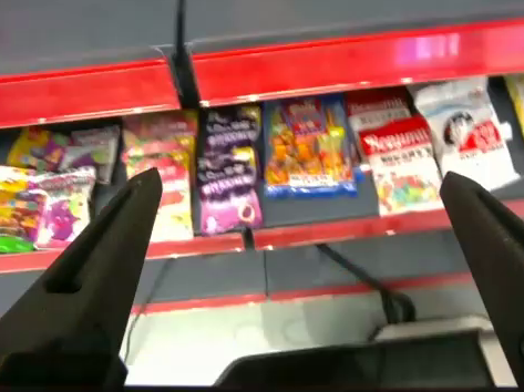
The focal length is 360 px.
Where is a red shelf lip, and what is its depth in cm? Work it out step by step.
Position in the image: (492, 48)
Opposite edges: (411, 30), (417, 81)
Span in the image = sqrt((417 - 411)^2 + (81 - 30)^2) = 51 px
Actual span: about 3.8 cm
Distance from the camera = focal length * actual span / span in the image = 360 * 3.8 / 51 = 26.8 cm
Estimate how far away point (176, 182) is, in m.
0.645
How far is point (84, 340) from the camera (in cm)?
7.5
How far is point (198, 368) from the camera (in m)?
1.026
